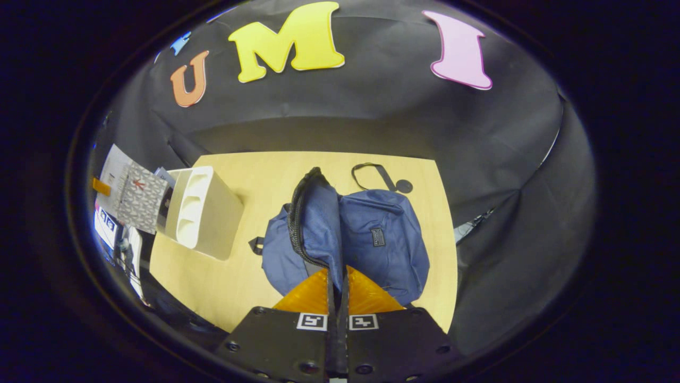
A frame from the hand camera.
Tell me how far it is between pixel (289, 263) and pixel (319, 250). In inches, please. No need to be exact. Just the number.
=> 11
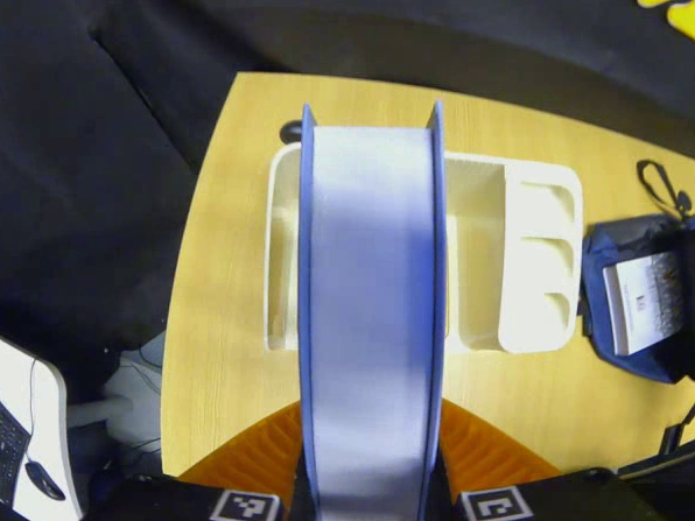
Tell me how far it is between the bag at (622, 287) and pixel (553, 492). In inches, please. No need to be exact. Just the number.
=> 20
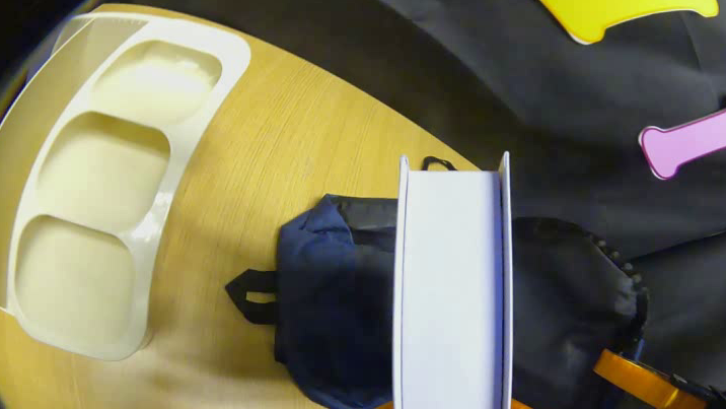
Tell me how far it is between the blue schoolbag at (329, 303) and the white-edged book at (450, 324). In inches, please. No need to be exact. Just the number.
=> 10
